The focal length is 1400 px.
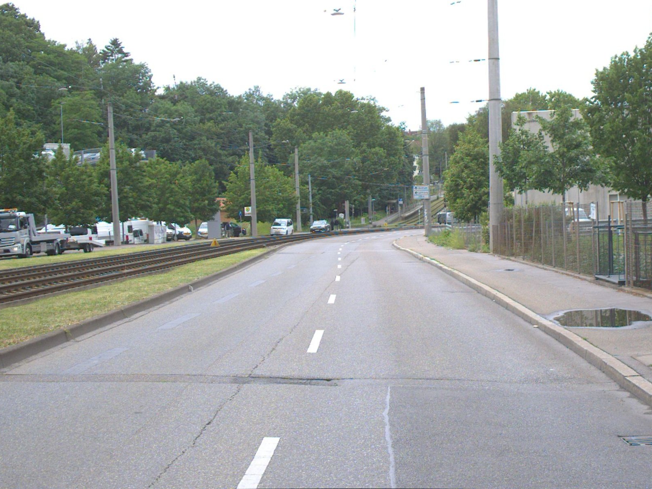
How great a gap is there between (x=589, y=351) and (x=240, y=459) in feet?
24.8

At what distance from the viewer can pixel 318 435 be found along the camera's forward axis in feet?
33.5

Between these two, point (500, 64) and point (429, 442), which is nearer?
point (429, 442)

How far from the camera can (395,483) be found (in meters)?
8.26

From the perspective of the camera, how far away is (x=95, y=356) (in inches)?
616

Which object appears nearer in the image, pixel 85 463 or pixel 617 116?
pixel 85 463

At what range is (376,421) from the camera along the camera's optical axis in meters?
10.7

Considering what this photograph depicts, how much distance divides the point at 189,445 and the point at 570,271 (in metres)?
25.0

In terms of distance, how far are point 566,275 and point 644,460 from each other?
77.1ft

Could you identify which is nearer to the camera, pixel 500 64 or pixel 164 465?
pixel 164 465

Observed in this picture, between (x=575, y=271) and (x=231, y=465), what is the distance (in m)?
25.5

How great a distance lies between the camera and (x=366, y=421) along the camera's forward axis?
1073cm

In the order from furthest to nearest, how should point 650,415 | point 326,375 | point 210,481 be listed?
point 326,375, point 650,415, point 210,481

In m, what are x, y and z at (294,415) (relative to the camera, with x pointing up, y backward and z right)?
(-1.34, -11.05, -0.25)

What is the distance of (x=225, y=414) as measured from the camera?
36.4 ft

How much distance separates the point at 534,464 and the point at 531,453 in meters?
0.46

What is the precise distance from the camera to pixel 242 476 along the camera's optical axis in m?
8.47

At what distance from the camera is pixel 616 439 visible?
1010cm

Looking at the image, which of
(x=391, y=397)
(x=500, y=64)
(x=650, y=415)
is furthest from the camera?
(x=500, y=64)

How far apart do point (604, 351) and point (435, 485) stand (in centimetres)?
767

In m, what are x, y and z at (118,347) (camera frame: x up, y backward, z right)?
(-1.22, -16.59, -2.46)

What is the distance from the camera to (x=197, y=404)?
38.3ft

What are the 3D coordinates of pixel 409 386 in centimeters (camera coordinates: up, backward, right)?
(-133, -1314, 79)
